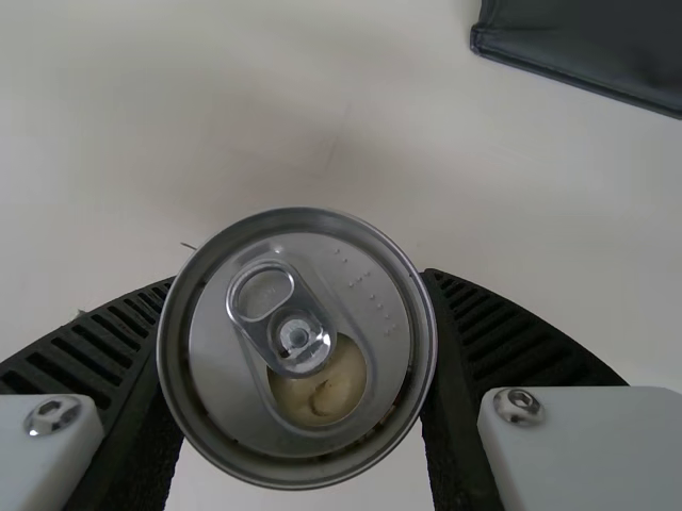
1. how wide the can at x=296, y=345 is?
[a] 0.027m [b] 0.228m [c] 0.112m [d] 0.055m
[d] 0.055m
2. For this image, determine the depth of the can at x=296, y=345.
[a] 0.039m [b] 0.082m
[b] 0.082m
